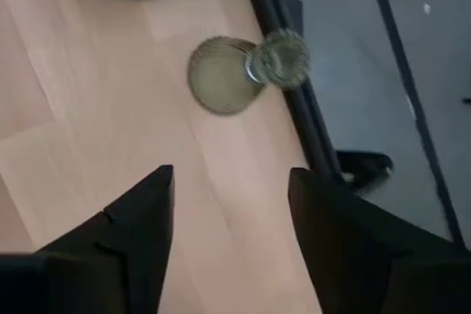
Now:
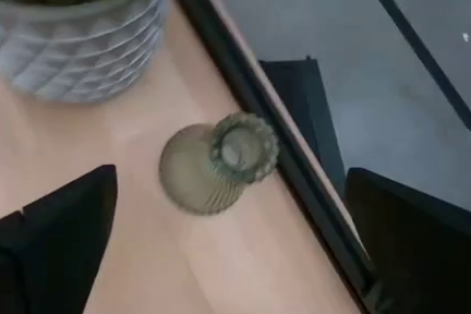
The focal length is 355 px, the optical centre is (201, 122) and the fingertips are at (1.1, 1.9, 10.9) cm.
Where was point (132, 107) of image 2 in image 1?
[170, 10]
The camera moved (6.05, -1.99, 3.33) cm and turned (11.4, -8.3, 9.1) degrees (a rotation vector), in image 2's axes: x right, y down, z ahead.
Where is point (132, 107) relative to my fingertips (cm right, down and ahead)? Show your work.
Same point in image 1: (170, 10)
Lens distortion: small
With the camera's turn undone = (170, 10) rotated by (-11.4, 8.3, -9.1) degrees = (211, 86)
Shift in x = 211 − 132 = 79 px
Pixels from centre = 211 − 201 = 10 px
Depth = (focal length × move right − pixels from centre × move ahead) / shift = (355 × 6.05 − 10 × 3.33) / 79 = (2147.75 − 33.3) / 79 = 2114.45 / 79 = 26.8 cm
Right of the camera = (x − centre x) × depth / focal length = (132 − 201) × 26.8 / 355 = -5.2 cm
Down from the camera = (y − centre y) × depth / focal length = (107 − 122) × 26.8 / 355 = -1.1 cm
Offset = (right, down, depth) − fingertips = (-5.2, -1.1, 26.8) − (1.1, 1.9, 10.9) = (-6.3, -3.0, 15.9) cm
Between the fingers? no
